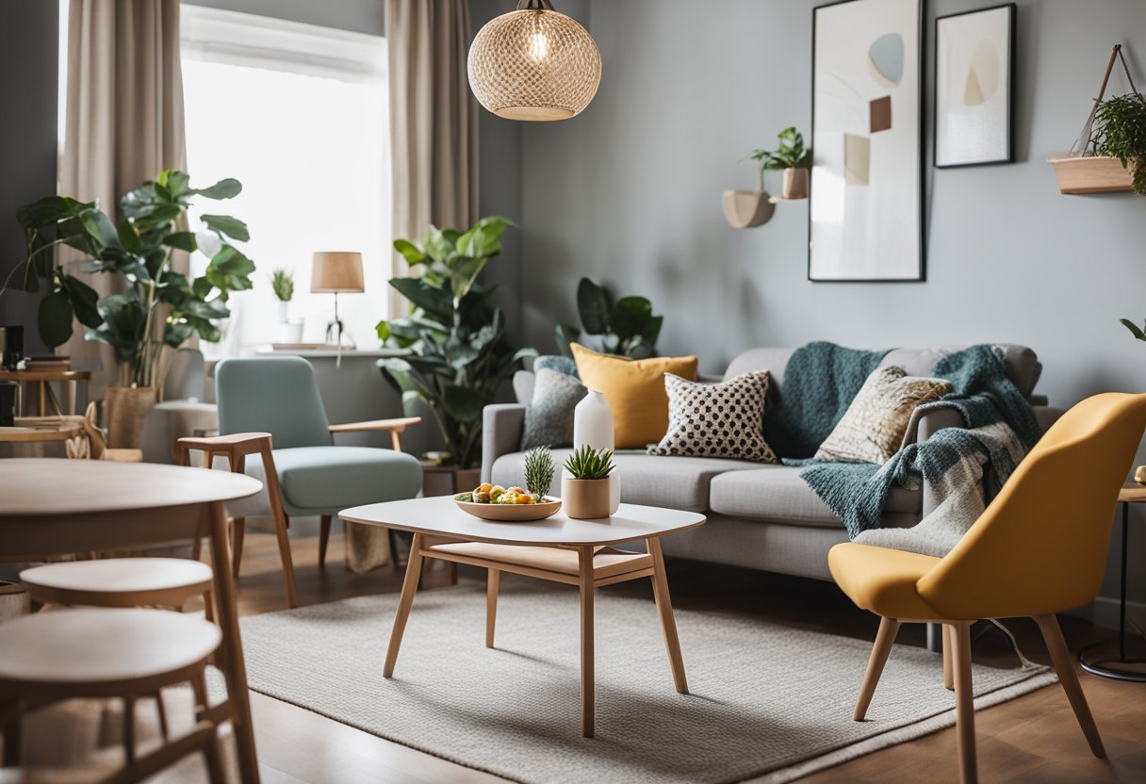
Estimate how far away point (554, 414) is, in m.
4.809
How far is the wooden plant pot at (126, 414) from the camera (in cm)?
476.2
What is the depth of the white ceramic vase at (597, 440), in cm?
337.3
